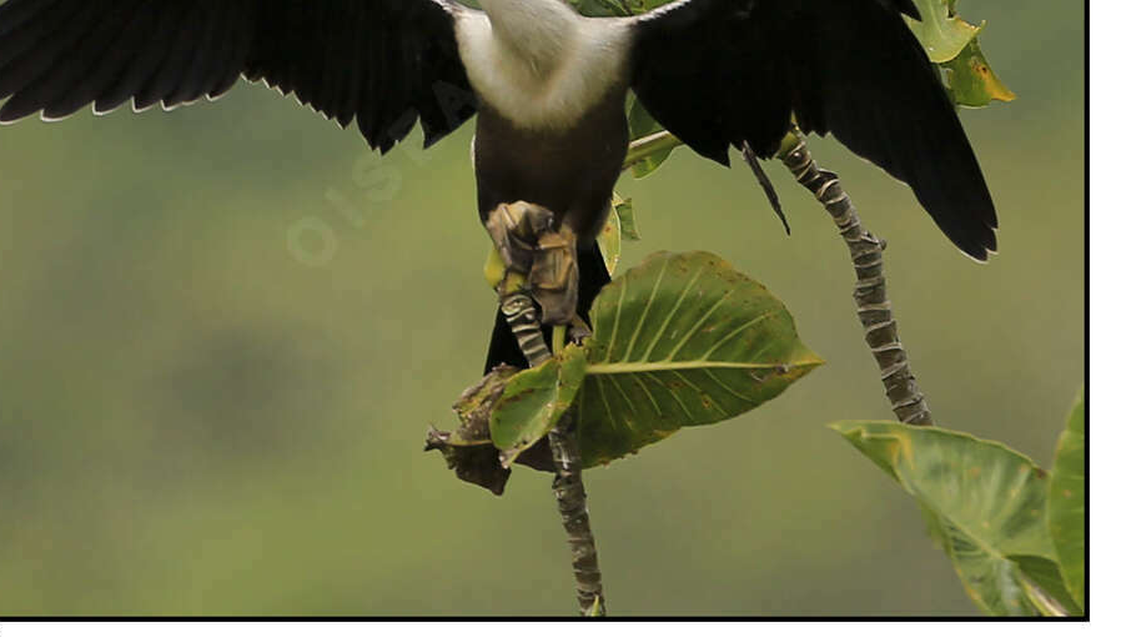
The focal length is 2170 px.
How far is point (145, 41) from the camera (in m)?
2.236
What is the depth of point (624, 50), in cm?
211.8
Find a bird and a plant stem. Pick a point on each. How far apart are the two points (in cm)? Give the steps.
Bird: pixel (472, 60), depth ≈ 214.9 cm
Plant stem: pixel (562, 465), depth ≈ 208.6 cm
Gap across the image ≈ 39.8 cm
Depth gap = 214.9 − 208.6 = 6.3 cm
Distance = √(gap across the image² + depth gap²) = √(39.8² + 6.3²) = 40.3 cm
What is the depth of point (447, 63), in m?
2.209
